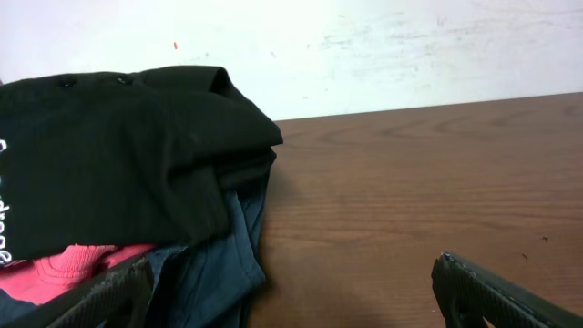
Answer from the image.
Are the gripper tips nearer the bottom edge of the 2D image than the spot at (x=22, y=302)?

no

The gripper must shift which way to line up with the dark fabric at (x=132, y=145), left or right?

left

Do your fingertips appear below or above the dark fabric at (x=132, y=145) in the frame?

below

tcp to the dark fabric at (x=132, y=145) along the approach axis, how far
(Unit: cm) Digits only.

11.8

